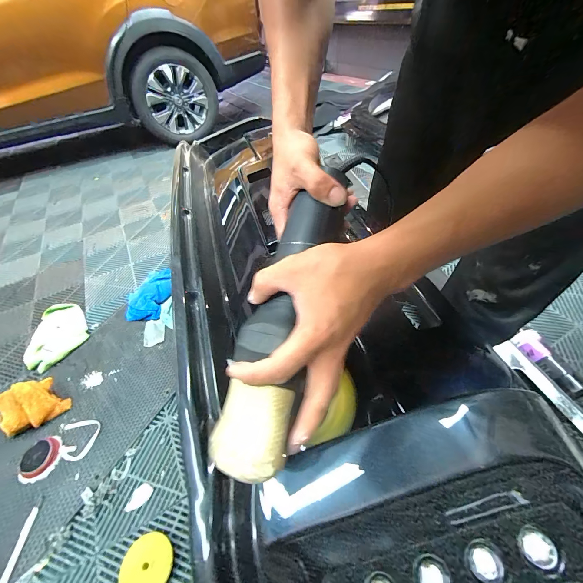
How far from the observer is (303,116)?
31.0 cm

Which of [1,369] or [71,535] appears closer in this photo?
[71,535]

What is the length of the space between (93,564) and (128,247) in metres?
1.112

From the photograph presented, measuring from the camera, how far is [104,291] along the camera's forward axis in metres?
1.095

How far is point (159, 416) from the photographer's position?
759 mm

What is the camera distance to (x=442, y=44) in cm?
36.6

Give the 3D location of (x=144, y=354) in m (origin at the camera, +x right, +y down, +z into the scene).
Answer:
(-0.475, 0.202, 0.894)

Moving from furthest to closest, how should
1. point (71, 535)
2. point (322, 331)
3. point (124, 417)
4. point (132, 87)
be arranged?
point (132, 87), point (124, 417), point (71, 535), point (322, 331)

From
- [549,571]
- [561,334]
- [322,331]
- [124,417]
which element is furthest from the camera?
[561,334]

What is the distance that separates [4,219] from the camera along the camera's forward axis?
148.8 centimetres

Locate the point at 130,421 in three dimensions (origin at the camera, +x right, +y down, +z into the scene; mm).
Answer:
(-439, 353, 755)

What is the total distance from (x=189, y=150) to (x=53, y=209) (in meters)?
1.196

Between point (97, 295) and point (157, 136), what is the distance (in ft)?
4.881

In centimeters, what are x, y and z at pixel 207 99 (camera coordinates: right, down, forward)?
(-61.5, -140.6, 203.0)

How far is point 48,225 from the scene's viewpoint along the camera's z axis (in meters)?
1.437

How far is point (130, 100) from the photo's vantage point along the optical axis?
1.785 meters

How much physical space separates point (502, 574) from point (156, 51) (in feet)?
8.374

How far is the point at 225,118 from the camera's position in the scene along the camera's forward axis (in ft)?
7.223

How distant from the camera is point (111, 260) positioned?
123.9 cm

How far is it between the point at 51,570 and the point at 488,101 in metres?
1.117

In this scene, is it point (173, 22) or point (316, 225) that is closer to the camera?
point (316, 225)

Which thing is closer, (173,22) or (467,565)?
(467,565)

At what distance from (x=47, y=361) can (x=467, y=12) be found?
4.134 ft
